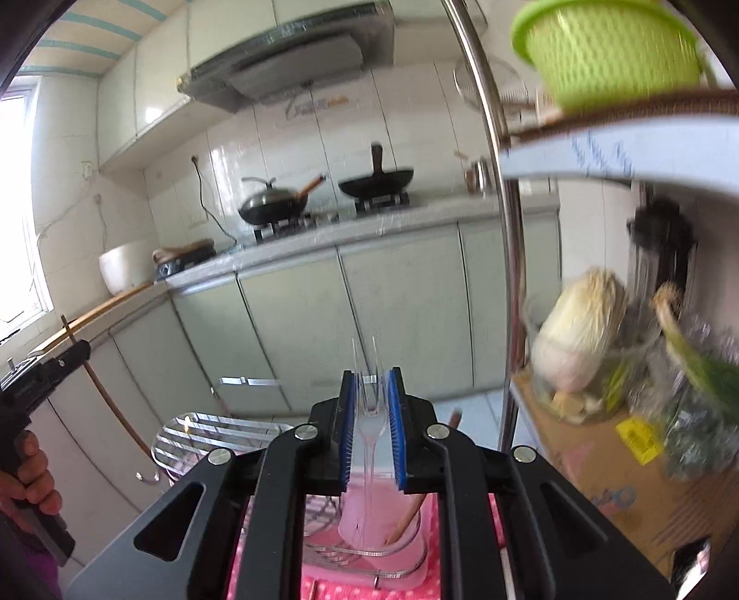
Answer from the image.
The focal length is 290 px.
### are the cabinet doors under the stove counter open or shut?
the cabinet doors under the counter are shut.

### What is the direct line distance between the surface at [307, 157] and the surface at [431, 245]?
34.4 inches

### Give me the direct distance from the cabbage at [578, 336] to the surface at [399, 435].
13.9 inches

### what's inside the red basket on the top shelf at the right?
the basket up there is actually lime green, not red, and its contents can't be seen from this angle.

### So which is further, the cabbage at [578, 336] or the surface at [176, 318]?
The surface at [176, 318]

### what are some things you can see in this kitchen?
pans, a range hood, cabinets, a basket, a cabbage, a wire rack, a clear fork and black gripper jaws

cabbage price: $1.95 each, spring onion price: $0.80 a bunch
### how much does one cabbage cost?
$1.95 each

